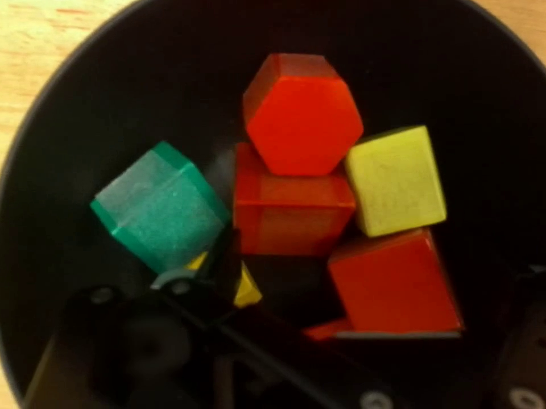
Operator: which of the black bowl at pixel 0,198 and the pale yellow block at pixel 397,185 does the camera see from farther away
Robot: pale yellow block
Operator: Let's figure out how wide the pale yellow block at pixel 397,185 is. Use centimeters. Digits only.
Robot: 2.8
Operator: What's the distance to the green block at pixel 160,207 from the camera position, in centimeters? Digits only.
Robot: 14.2
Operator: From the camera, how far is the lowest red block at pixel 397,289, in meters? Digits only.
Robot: 0.148
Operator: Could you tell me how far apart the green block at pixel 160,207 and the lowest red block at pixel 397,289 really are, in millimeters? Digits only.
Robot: 88
